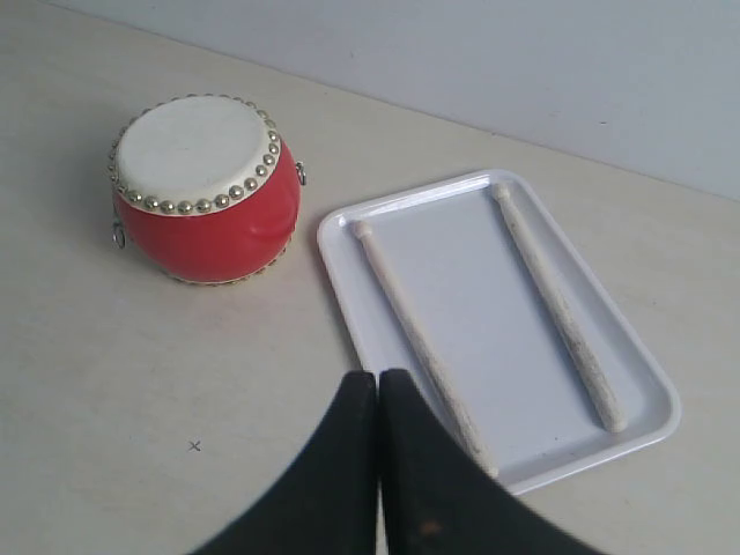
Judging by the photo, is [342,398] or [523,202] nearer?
[342,398]

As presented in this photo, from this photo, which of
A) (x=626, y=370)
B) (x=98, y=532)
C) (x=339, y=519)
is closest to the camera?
(x=339, y=519)

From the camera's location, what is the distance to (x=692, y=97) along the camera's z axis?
451mm

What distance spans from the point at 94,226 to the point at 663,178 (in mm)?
509

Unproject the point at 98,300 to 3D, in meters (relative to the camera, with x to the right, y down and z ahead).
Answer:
(-0.215, 0.036, 0.457)

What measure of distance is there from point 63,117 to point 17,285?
0.205m

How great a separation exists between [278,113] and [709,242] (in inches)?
16.29

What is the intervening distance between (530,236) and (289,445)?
0.255m

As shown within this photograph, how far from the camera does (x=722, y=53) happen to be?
1.358ft

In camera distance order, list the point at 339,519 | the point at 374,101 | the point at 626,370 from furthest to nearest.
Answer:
the point at 374,101
the point at 626,370
the point at 339,519

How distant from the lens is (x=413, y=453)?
0.084 meters

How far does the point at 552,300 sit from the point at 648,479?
136mm

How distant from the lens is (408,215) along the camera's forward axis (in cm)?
50.1

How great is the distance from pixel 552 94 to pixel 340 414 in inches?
18.58

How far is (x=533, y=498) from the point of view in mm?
361

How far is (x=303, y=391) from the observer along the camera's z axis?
0.407 meters

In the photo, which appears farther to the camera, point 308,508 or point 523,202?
point 523,202

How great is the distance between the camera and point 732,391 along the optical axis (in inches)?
15.74

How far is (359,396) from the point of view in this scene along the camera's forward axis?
0.103m

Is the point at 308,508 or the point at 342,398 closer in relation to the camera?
the point at 308,508

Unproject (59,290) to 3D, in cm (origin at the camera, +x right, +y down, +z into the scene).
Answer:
(-24.9, 2.9, 46.4)

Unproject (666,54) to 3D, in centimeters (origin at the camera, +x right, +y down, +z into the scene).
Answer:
(22.4, -15.0, 43.2)

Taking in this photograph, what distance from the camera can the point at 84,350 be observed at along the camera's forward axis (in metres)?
0.431
